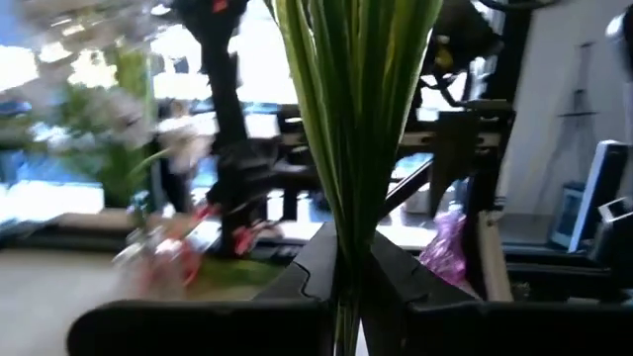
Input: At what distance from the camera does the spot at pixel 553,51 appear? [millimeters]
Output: The camera is 2563 mm from the spot at pixel 553,51.
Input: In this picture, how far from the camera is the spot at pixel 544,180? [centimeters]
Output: That's 285.0 cm.
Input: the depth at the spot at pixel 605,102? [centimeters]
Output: I'd estimate 255.5 cm.
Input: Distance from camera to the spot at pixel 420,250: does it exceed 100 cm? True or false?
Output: False.
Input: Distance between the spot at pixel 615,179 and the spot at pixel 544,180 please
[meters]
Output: Best guess: 1.051 m.
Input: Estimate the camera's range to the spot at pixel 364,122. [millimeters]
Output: Estimated at 81 mm.
